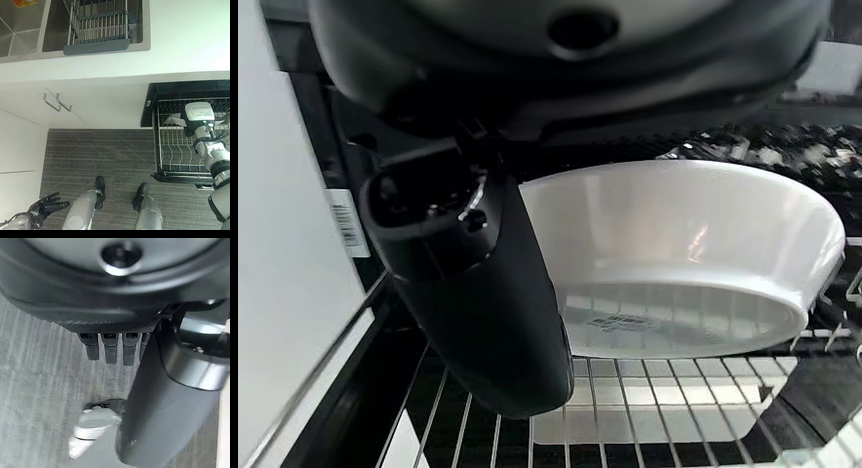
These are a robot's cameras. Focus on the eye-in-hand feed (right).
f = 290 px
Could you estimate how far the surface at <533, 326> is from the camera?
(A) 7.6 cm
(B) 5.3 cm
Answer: A
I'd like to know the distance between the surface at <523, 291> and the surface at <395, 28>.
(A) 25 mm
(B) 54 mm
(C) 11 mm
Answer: B
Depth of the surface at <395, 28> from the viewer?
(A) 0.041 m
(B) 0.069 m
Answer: A
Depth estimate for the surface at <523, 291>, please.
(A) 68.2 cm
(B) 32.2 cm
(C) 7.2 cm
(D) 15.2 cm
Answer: C
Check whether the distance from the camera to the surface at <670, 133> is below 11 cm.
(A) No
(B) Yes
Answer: B
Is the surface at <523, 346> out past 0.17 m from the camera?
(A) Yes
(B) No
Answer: B
